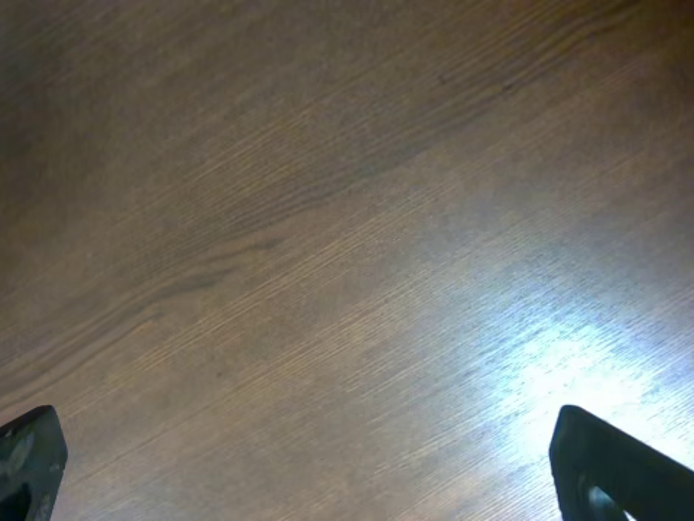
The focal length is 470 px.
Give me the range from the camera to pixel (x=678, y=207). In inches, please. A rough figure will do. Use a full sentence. From the lens, pixel (x=678, y=207) is about 14 in away.
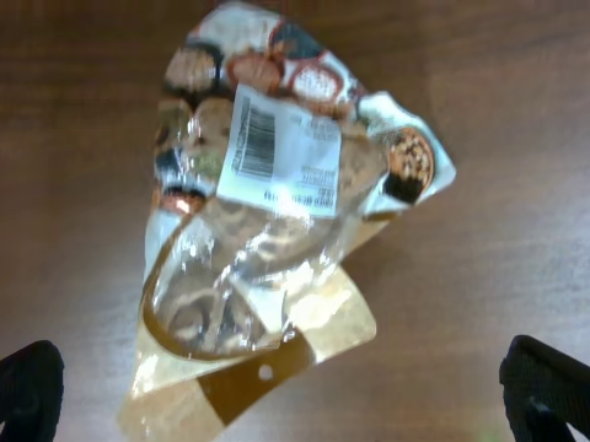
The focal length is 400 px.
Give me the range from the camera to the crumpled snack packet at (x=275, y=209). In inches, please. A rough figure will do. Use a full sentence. From the lens, the crumpled snack packet at (x=275, y=209) is about 6 in away.
